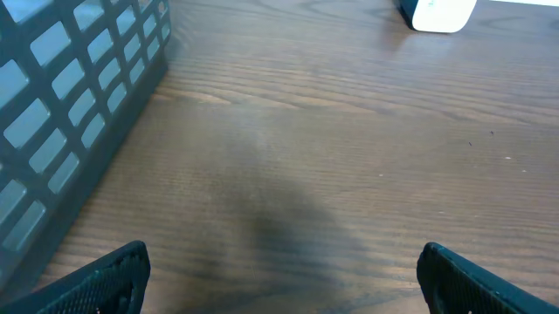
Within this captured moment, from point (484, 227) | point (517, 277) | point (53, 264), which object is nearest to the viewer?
point (53, 264)

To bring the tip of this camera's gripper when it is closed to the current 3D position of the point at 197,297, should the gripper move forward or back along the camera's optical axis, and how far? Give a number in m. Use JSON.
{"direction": "forward", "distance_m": 0.090}

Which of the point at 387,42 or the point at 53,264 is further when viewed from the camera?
the point at 387,42

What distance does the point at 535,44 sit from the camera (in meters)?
0.44

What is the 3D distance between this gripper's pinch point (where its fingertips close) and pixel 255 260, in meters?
0.12

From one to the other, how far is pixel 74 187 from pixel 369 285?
0.21 metres

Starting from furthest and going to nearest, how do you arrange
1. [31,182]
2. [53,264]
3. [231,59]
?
1. [231,59]
2. [53,264]
3. [31,182]

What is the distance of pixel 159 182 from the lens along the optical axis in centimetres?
23.4

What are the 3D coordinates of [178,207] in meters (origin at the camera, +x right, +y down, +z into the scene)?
(-0.081, 0.039, 0.223)

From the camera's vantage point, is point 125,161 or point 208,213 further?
point 125,161

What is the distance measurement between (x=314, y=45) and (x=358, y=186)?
221 millimetres

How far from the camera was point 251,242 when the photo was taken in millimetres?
211

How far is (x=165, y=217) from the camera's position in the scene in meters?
0.22

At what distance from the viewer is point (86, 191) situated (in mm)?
209

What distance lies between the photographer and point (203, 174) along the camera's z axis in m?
0.24

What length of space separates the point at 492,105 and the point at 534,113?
0.05 meters

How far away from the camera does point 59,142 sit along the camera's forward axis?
0.16 meters

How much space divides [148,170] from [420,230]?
9.12 inches

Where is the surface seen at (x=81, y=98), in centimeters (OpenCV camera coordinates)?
(-12.6, -3.7, 17.7)

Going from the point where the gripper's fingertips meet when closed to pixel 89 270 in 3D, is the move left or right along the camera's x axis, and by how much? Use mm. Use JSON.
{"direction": "left", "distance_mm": 49}

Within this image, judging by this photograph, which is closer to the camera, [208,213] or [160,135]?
[208,213]

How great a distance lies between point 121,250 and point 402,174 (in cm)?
23.9

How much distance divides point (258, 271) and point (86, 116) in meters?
0.15

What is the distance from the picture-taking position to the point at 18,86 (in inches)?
5.06

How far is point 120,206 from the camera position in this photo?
219 millimetres

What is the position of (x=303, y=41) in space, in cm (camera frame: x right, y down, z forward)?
(3.0, -15.8, 38.6)

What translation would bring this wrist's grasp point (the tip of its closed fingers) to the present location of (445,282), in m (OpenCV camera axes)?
(0.047, 0.002, -0.016)
